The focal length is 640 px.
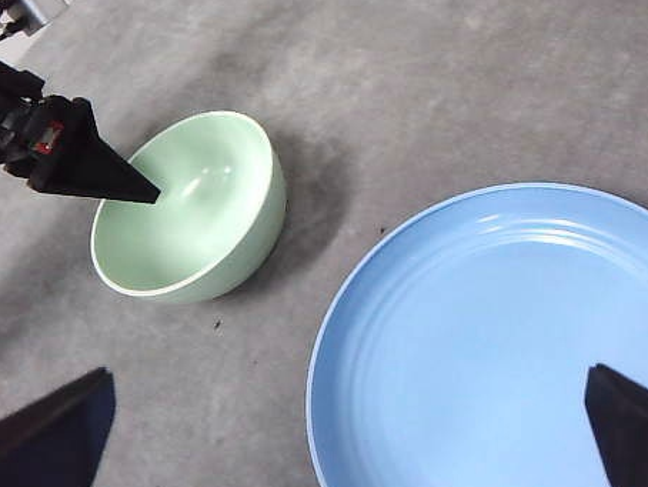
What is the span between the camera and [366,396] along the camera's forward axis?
13.19 inches

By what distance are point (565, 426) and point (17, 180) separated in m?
0.53

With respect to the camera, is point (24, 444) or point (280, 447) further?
point (280, 447)

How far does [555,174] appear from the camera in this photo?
0.35 metres

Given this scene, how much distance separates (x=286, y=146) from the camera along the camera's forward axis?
0.47 meters

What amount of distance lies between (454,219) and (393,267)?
0.140ft

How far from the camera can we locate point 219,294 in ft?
1.30

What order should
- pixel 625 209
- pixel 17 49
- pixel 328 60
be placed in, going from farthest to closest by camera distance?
pixel 17 49 > pixel 328 60 > pixel 625 209

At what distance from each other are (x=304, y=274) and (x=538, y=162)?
15.4 cm

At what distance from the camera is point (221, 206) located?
463 mm

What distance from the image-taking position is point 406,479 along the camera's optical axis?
308mm

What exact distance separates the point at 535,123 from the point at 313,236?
152mm

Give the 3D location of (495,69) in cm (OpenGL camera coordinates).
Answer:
(11.0, 11.2, -40.8)

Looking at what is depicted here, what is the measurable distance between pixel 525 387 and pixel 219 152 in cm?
27.4

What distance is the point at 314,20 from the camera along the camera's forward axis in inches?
20.56

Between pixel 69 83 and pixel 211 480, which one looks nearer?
pixel 211 480

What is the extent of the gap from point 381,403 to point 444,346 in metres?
0.04

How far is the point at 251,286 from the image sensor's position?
0.41m

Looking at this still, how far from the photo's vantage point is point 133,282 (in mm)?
416

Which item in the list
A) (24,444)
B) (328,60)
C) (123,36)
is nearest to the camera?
(24,444)

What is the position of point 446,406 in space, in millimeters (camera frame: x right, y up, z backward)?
(60, -80, -315)

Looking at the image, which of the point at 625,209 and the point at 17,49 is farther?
the point at 17,49

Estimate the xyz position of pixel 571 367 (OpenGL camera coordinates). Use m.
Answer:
(0.115, -0.058, -0.297)
